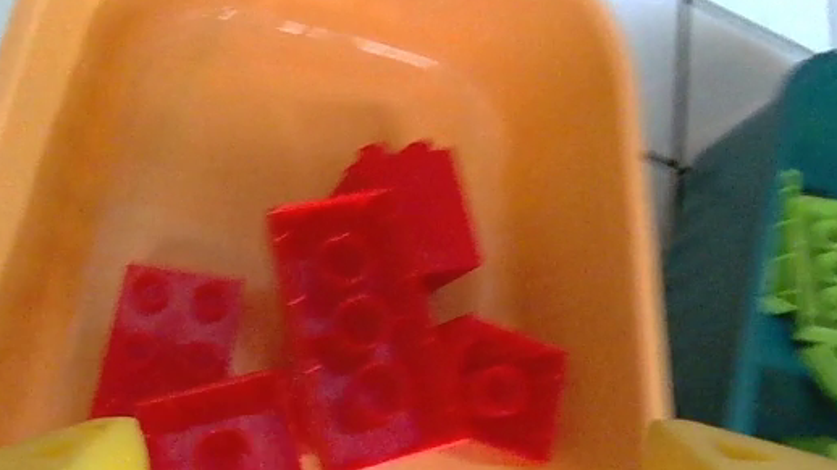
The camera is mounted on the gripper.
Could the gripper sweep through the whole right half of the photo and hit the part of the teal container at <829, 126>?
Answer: Yes.
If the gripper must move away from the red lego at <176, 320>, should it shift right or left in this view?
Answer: Right.
